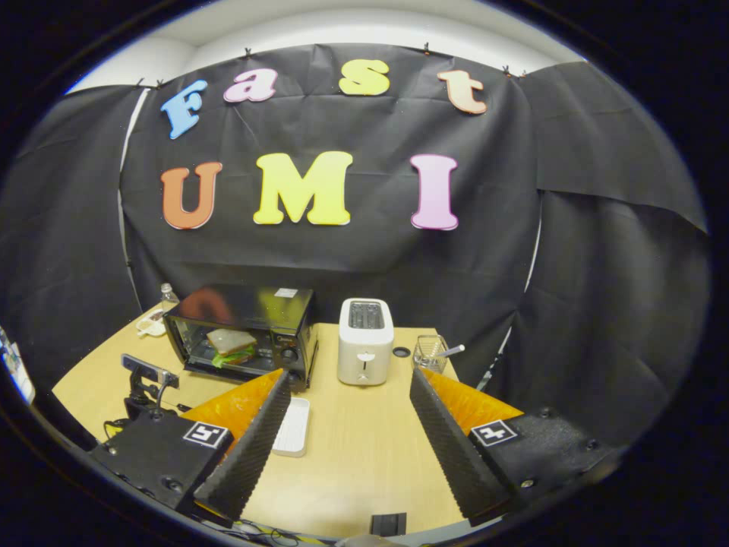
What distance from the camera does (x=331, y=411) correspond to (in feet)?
1.392

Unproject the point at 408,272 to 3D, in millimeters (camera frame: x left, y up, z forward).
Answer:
(-156, 5, 844)

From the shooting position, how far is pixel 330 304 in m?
0.872

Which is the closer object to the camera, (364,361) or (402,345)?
(364,361)

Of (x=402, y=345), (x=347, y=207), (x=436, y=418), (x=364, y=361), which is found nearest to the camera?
(x=436, y=418)

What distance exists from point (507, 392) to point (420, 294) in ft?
2.139

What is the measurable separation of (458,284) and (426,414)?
807 mm

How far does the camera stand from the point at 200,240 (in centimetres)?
81.2

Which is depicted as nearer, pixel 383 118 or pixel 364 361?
pixel 364 361

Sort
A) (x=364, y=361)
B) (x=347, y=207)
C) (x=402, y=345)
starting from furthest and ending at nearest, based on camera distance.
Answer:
1. (x=347, y=207)
2. (x=402, y=345)
3. (x=364, y=361)

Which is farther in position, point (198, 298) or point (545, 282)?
point (545, 282)

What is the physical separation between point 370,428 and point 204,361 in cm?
42.6

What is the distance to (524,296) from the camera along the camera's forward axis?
2.749 feet

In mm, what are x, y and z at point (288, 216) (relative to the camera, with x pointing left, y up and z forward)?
(263, 232, 812)

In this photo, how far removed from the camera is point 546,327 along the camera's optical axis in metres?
0.686

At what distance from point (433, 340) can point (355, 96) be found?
986 millimetres

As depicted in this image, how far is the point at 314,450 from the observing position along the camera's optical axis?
1.043ft

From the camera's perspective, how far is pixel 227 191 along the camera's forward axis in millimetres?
776

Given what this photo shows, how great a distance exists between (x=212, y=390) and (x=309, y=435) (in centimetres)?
26.3

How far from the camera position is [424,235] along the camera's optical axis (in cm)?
81.1

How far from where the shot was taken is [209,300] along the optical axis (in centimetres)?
51.2

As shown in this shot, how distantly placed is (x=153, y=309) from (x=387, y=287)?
945mm

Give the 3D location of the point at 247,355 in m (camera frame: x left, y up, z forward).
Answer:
(0.282, -0.227, 0.515)
